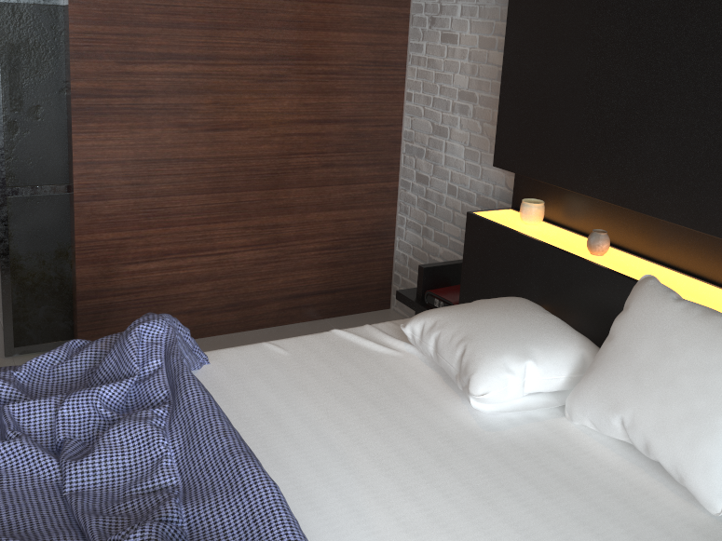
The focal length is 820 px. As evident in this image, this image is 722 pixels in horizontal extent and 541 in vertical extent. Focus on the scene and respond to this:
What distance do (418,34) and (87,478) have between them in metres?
2.61

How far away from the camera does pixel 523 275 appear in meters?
2.81

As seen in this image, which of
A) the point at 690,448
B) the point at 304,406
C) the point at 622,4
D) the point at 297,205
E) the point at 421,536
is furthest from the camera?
the point at 297,205

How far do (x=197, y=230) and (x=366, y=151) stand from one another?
2.87ft

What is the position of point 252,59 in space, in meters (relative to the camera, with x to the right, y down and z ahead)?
(-0.46, -0.90, 3.45)

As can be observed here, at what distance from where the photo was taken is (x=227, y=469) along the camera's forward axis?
166 cm

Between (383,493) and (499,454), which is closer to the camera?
(383,493)

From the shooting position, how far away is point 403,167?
3949 mm

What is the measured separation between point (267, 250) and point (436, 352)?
1499 mm

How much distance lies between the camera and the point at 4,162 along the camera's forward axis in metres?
3.20

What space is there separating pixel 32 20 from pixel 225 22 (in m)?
0.74

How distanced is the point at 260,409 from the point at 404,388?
16.7 inches

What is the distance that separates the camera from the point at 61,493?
1734 mm

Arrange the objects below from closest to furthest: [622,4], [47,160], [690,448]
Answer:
[690,448] → [622,4] → [47,160]

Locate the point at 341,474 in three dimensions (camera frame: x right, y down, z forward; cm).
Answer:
(-4, 47, 196)

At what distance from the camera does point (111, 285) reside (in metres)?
3.46

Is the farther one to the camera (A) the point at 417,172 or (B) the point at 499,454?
(A) the point at 417,172

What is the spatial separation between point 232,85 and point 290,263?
874 millimetres

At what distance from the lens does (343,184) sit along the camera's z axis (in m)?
3.86

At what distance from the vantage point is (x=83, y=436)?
190cm

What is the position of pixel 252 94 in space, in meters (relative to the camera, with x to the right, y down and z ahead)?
(-0.47, -0.76, 3.50)

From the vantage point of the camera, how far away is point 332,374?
245cm

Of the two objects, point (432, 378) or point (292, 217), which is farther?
point (292, 217)
